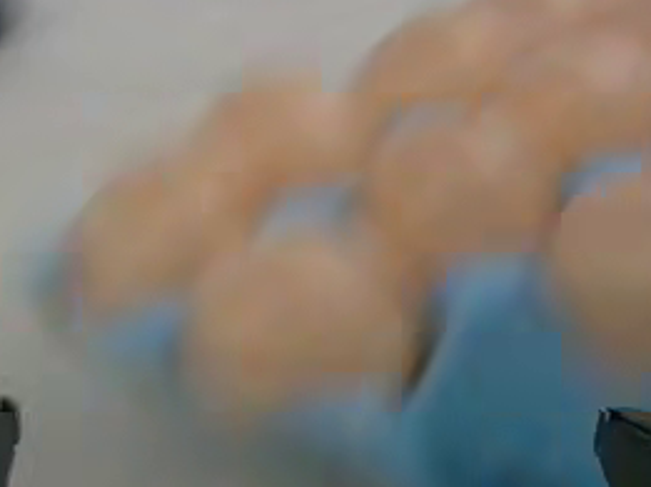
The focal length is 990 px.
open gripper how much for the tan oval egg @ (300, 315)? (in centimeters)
3.9
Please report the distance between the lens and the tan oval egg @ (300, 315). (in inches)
6.6
